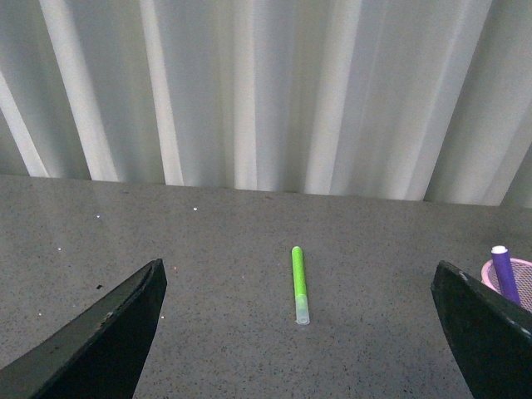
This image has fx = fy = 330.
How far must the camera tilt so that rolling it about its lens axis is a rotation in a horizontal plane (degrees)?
Approx. 59°

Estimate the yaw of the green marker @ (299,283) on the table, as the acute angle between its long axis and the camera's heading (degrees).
Approx. 0°

